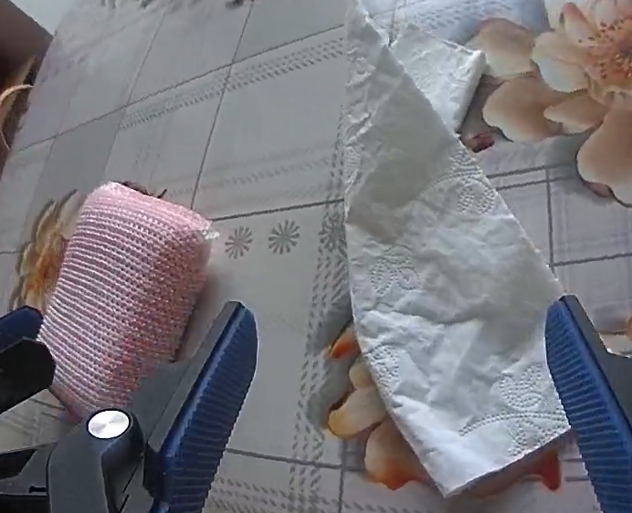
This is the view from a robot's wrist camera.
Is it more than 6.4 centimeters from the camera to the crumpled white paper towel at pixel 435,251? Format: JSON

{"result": true}

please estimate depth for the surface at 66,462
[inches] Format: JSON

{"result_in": 2.9}

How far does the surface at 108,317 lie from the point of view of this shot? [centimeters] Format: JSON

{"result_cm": 22.4}

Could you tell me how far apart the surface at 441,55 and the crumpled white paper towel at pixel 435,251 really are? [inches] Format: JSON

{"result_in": 3.4}

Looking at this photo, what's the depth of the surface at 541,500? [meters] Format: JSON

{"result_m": 0.125}

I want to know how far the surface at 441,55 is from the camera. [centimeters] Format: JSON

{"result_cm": 19.7}

